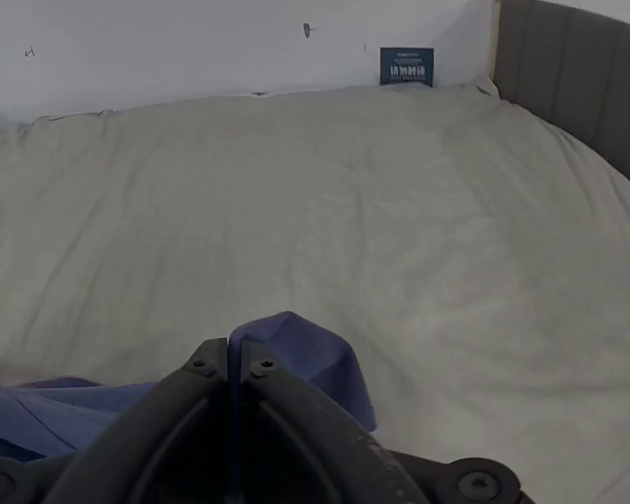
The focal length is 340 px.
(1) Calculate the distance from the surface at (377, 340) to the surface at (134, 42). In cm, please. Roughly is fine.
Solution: 105 centimeters
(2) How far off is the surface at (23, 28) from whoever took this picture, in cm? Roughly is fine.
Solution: 69 centimeters
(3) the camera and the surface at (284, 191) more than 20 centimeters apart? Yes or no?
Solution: yes
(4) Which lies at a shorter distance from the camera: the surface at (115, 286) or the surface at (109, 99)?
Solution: the surface at (115, 286)
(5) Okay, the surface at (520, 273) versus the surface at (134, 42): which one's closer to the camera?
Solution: the surface at (520, 273)
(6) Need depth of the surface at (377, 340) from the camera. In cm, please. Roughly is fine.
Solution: 33 centimeters
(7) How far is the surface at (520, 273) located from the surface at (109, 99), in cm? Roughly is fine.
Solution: 120 centimeters
